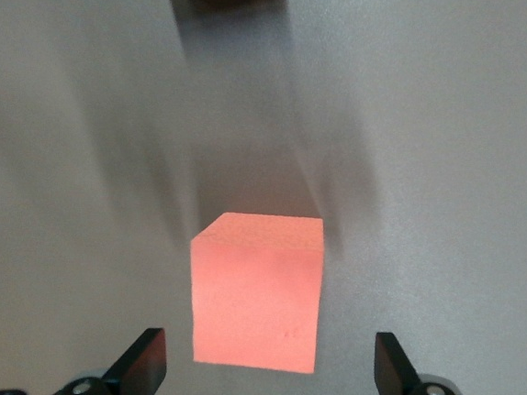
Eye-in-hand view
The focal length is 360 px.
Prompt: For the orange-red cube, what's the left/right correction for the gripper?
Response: 5mm to the left

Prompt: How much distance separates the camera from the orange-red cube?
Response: 163mm

